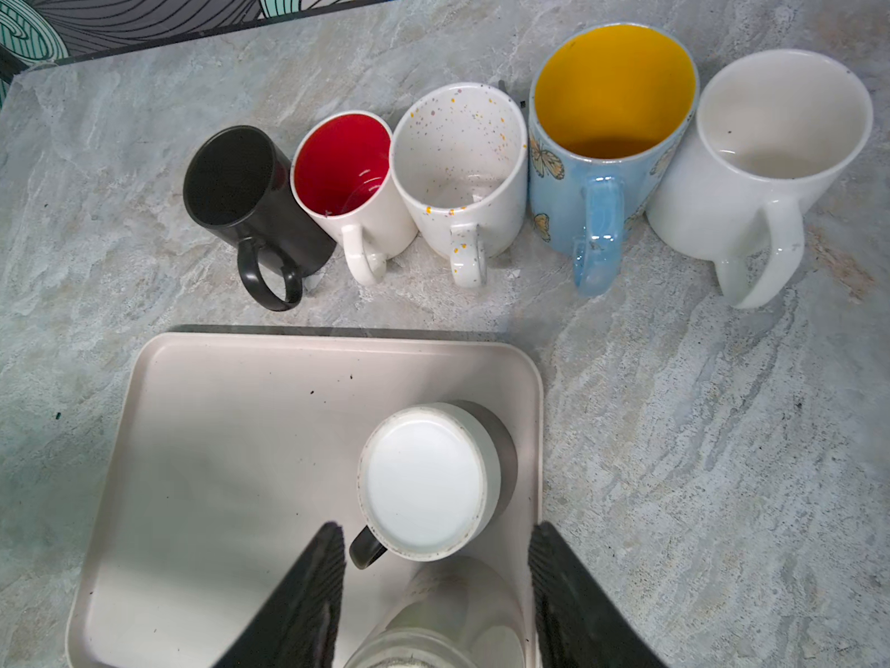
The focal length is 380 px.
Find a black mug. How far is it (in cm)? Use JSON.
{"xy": [239, 200], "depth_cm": 31.7}
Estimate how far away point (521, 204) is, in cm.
26.2
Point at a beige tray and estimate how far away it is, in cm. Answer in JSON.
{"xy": [250, 418], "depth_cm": 33.1}
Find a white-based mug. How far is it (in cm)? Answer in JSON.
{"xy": [458, 149], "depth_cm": 29.9}
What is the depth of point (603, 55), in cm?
21.6
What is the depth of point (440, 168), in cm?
30.8
